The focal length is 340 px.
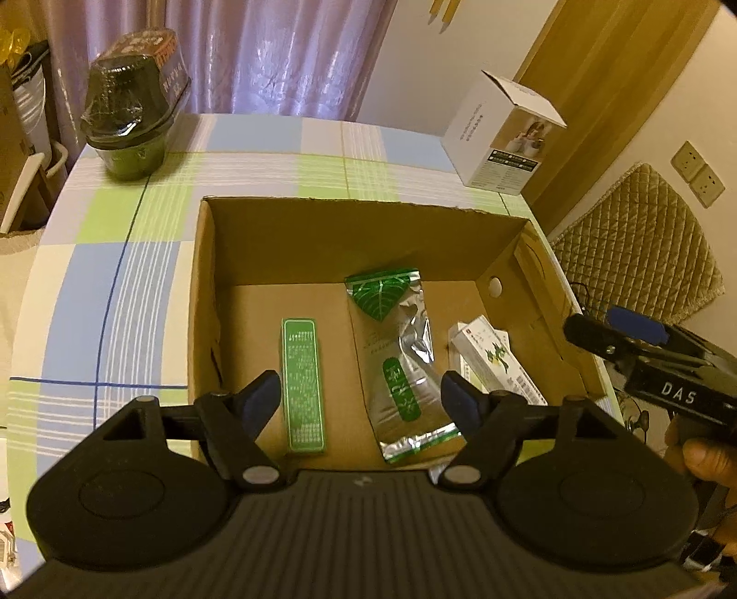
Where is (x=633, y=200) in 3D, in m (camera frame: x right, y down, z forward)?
(0.726, -0.262, 0.700)

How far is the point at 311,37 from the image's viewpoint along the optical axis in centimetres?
105.0

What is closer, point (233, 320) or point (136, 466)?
point (136, 466)

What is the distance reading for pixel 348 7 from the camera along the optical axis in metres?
0.96

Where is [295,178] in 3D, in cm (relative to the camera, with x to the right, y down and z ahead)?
(-9.8, -16.7, 45.9)

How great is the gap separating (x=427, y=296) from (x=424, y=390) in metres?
0.14

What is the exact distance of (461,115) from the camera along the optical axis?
548 mm

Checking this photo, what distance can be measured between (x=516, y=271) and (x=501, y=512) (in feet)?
1.21

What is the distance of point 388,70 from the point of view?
1061 mm

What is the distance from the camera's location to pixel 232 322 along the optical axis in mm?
329

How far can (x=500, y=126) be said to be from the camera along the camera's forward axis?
0.46m

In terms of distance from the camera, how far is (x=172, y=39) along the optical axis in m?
0.29

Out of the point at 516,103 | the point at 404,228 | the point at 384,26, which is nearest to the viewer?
the point at 404,228

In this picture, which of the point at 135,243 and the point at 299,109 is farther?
the point at 299,109

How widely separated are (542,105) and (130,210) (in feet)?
2.12

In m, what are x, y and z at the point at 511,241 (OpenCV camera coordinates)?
(0.172, -0.066, 0.381)

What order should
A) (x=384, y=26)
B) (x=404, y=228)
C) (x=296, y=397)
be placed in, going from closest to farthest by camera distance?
(x=296, y=397)
(x=404, y=228)
(x=384, y=26)

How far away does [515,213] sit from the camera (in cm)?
57.7

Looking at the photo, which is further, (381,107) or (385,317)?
(381,107)

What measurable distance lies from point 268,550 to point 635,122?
1107 mm

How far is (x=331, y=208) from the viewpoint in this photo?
0.28m

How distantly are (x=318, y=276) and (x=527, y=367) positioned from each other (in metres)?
0.26

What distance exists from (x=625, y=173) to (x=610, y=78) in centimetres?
29.3
